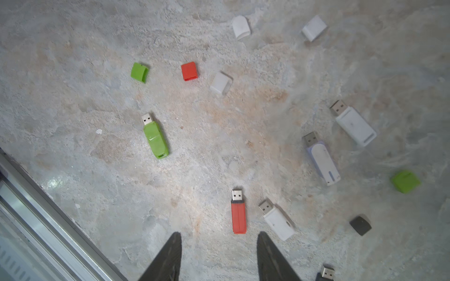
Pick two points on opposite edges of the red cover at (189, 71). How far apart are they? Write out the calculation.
Actual size: about 1.9 cm
Edges: (187, 63), (191, 79)
Size in the image = sqrt((191 - 187)^2 + (79 - 63)^2) = 16 px
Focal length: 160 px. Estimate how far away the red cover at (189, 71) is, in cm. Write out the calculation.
Distance from the camera = focal length * actual size / size in the image = 160 * 1.9 / 16 = 19.0 cm
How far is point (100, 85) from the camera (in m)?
0.21
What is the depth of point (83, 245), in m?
0.24
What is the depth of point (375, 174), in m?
0.18
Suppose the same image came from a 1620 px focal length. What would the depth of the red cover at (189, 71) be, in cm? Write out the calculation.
Distance from the camera = focal length * actual size / size in the image = 1620 * 1.9 / 16 = 192.4 cm
